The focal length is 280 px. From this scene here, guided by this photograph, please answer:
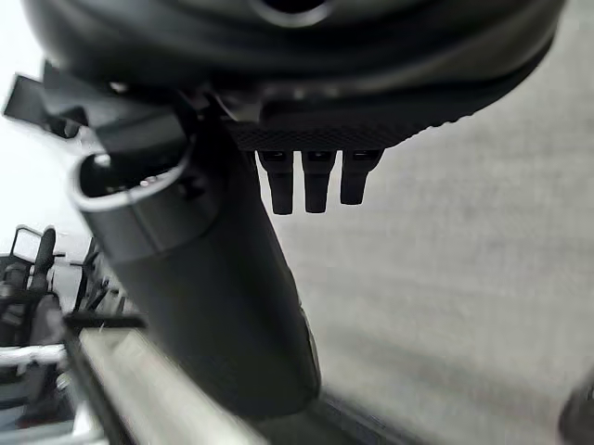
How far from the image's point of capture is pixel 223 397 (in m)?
0.072

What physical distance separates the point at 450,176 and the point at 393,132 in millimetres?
652

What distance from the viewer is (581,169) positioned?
479 millimetres

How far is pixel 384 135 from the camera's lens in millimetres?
69

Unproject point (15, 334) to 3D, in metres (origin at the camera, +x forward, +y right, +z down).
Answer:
(1.431, -1.495, 0.559)

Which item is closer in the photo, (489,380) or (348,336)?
(489,380)

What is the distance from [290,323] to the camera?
69 mm

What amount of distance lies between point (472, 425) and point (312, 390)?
0.622 meters

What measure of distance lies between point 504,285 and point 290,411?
1.929 feet

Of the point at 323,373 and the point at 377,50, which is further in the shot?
the point at 323,373

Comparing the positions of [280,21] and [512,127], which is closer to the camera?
[280,21]

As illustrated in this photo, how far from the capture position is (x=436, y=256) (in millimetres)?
618

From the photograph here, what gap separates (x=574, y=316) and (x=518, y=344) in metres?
0.099

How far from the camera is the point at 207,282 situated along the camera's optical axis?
5.5cm

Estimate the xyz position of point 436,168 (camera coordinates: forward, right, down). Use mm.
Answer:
(655, 319, -139)

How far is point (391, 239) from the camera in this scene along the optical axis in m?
0.699

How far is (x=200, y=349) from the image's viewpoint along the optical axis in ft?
0.204

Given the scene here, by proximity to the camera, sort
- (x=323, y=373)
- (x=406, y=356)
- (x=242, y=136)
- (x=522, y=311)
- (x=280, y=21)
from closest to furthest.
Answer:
(x=280, y=21), (x=242, y=136), (x=522, y=311), (x=406, y=356), (x=323, y=373)

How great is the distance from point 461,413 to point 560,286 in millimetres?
298

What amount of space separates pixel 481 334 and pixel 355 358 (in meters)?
0.297

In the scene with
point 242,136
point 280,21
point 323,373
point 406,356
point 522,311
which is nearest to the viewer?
point 280,21

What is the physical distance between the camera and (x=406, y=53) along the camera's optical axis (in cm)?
4.2

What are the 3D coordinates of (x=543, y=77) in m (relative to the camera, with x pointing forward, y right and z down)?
(0.542, 0.481, -0.298)
